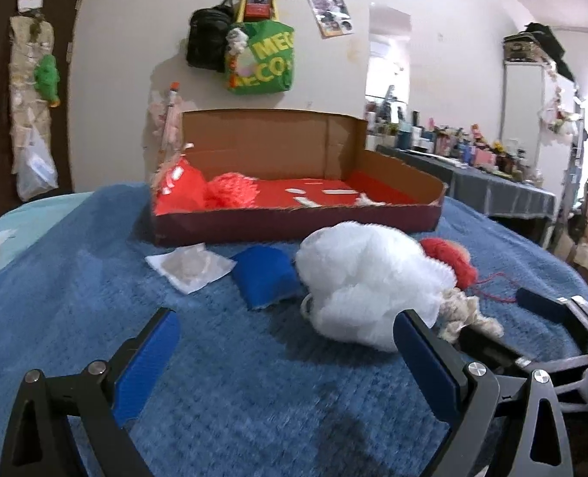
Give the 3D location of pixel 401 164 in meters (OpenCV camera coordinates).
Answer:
(0.175, -0.120, 0.395)

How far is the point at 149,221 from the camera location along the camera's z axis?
299mm

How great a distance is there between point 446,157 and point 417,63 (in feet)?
2.05

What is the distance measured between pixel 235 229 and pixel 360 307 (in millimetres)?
159

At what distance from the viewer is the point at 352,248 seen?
149 millimetres

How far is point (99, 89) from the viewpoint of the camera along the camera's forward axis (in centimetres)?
99.0

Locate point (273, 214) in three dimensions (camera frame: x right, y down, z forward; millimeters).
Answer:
(-20, -23, 257)

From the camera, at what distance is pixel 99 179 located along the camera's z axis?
1215 mm

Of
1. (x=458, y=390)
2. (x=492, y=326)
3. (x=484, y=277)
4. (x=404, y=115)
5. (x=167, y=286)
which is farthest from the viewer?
(x=404, y=115)

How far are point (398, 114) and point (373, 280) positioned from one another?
1601 millimetres

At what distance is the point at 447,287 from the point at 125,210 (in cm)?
38.9

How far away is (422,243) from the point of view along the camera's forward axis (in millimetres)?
253

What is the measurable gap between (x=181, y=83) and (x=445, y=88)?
1636 millimetres

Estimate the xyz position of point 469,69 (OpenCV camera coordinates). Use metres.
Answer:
(1.279, -1.209, 1.319)

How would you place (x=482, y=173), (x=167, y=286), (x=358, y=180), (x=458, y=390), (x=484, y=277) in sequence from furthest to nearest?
1. (x=482, y=173)
2. (x=358, y=180)
3. (x=484, y=277)
4. (x=167, y=286)
5. (x=458, y=390)

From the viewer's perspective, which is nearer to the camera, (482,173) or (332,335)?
(332,335)

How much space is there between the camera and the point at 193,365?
13.1 centimetres

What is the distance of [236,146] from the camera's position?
463 millimetres

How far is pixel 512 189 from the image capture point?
98.6cm

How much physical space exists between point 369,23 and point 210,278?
1651 millimetres

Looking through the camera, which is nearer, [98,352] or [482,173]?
[98,352]

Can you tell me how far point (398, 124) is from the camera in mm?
1360
